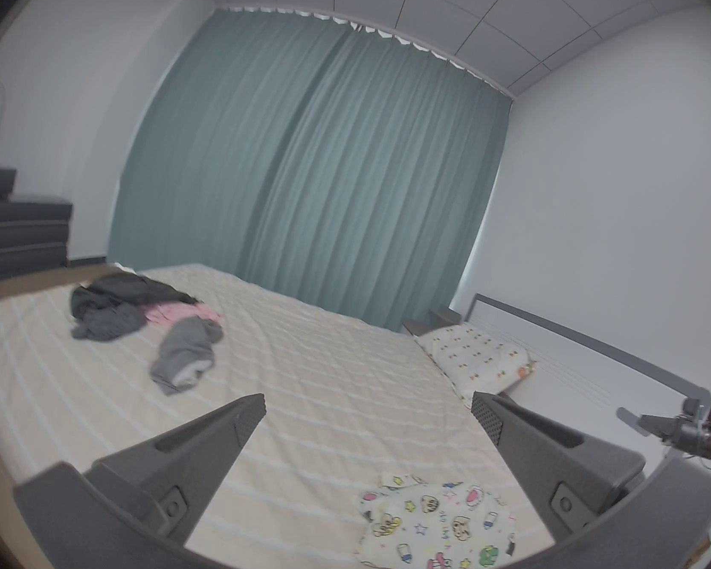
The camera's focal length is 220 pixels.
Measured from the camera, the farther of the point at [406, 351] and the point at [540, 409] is the point at [406, 351].
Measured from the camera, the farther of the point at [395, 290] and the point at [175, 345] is the point at [395, 290].
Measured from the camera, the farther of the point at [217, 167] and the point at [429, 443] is the point at [217, 167].
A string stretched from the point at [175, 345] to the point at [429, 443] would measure 0.72 meters.
